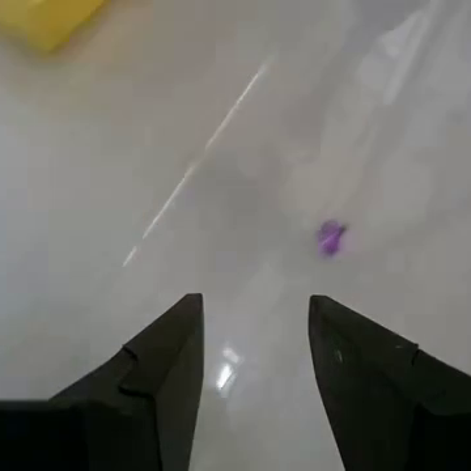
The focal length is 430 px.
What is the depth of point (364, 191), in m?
0.304
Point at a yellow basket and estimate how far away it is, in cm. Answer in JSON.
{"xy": [39, 20], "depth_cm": 25.1}
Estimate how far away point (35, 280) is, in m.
0.240
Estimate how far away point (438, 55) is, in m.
0.364
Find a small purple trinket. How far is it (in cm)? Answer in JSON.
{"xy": [334, 229], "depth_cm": 29.0}
